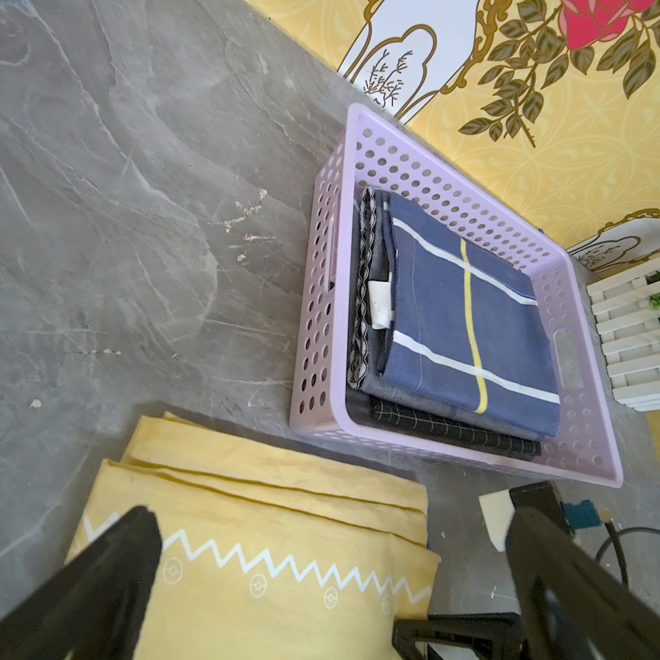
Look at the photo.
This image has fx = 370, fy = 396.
To be in line with the yellow cloth near <278, 581>, the fingertips should slide 3.0 cm to the left.
The left/right displacement of the basket near <377, 157> relative to the tool tip is 4.7 cm to the right.
Ignoring sideways offset, the basket near <377, 157> is ahead of the fingertips along the gripper's axis by 31.3 cm.
The depth at the yellow cloth near <278, 581> is 22.3 cm.
